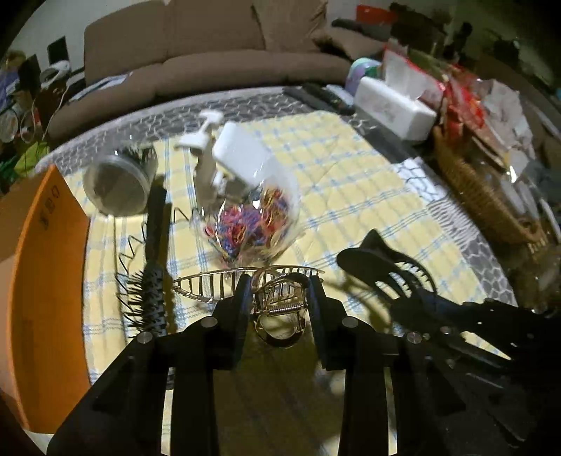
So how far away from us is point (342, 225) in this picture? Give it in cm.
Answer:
roughly 22.6 cm
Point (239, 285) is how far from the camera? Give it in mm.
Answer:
roughly 109 mm
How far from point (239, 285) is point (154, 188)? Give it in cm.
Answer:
roughly 16.7 cm
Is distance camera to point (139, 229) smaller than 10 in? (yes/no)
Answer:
yes
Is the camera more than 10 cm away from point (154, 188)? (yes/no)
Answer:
yes
